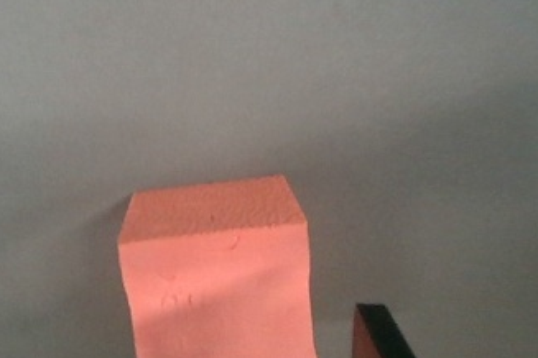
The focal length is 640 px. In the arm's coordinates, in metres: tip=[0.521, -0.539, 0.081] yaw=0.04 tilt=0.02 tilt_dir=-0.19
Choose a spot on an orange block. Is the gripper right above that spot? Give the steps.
Orange block: at (217, 298)
Spot straight below the gripper: (170, 294)
Gap right in the image: about 0.015 m
Gap up in the image: about -0.002 m
Image right, in the arm's axes = (cos(yaw), sin(yaw)) = (cos(0.04), sin(0.04)) = (0.999, 0.040)
Image up, in the arm's axes = (-sin(yaw), cos(yaw)) = (-0.040, 0.999)
Move = gap right * image right + gap up * image up = 0.015 * (0.999, 0.040) + (-0.002) * (-0.040, 0.999) = (0.015, -0.001) m
Goal = tip + move = (0.521, -0.539) + (0.015, -0.001) = (0.536, -0.540) m
Length of the move = sqrt(0.015^2 + (-0.001)^2) = 0.015 m
Lined up (within 0.02 m)? 0.015 < 0.02, so yes
